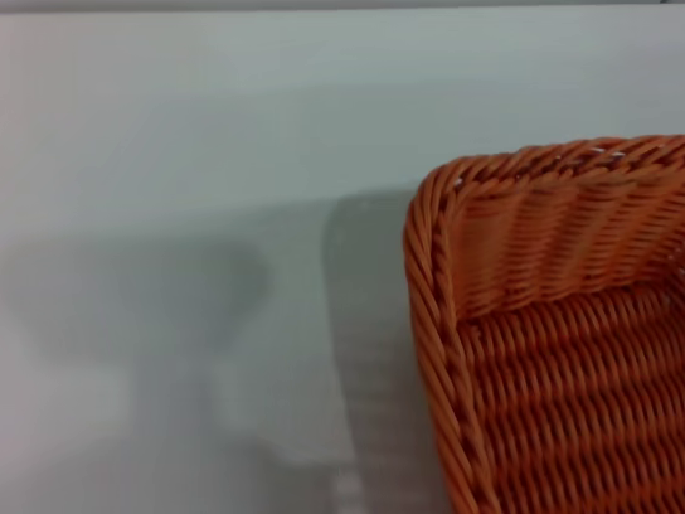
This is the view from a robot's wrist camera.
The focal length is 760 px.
- measured distance point (243, 354) to the orange basket at (589, 355): 0.160m
- the orange basket at (589, 355) depth value: 0.359m
- estimated 3D distance, point (5, 489) to point (490, 393): 0.199m
- deeper of point (194, 427) and point (656, 294): Point (656, 294)
- point (655, 368) depth estimate: 0.364m
- point (95, 309) camera range: 0.319m
- depth reading for point (243, 354): 0.326m
- point (490, 393) observed depth: 0.339m
